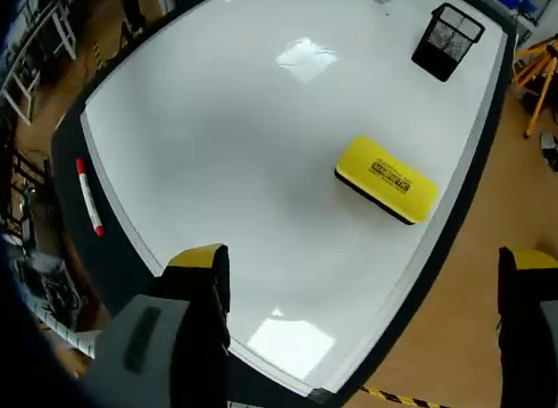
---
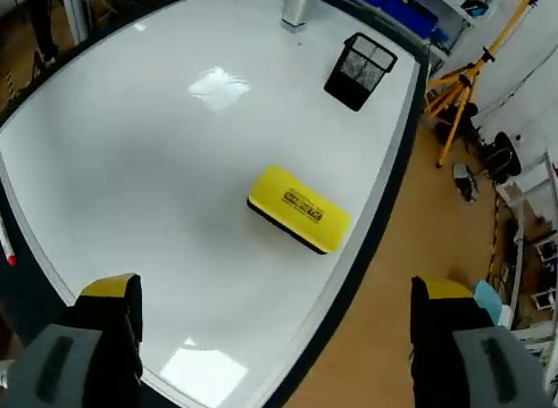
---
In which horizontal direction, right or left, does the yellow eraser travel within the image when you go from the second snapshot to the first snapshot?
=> right
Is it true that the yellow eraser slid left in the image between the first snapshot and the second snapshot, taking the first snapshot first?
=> yes
